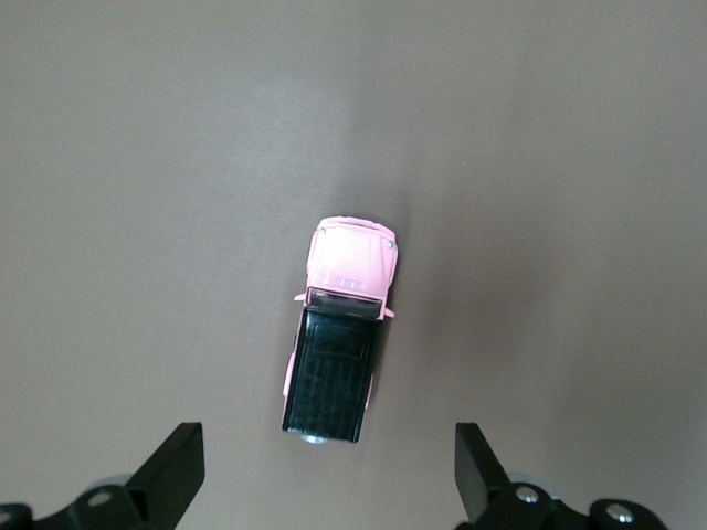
How far does the camera sit from the point at (x=441, y=216)? No need to be exact. Write numbers in words.
=> twenty-seven centimetres
How far does the camera sit from the point at (x=164, y=295)? No need to be exact. Write numbers in words.
=> twenty-seven centimetres
How far does the camera sit from the point at (x=641, y=141)? No need to be exact. Write numbers in words.
=> twenty-seven centimetres
How far does the camera sit from the point at (x=626, y=505)? No need to be exact. Write numbers in words.
=> ten centimetres
How far does the camera sit from the point at (x=403, y=247)? No need to be exact. Write numbers in words.
=> twenty-seven centimetres
